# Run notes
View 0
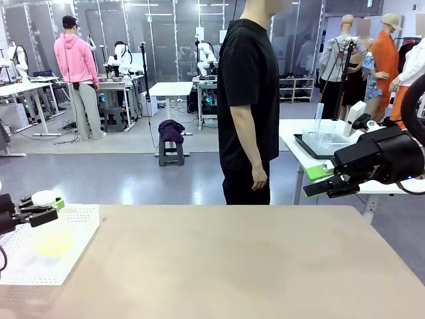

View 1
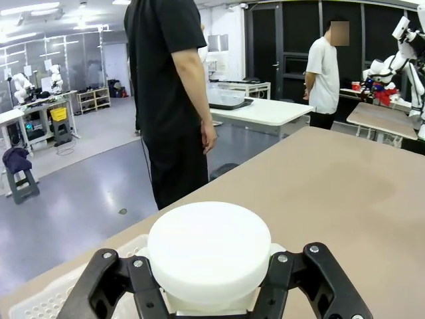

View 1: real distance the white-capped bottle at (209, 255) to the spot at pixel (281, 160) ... 24 in
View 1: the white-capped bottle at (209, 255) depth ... 3 in
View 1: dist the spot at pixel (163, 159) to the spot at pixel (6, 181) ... 113 in
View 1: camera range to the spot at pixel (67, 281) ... 8 in
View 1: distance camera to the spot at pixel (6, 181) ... 93 in
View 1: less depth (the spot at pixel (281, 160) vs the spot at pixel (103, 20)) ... the spot at pixel (281, 160)
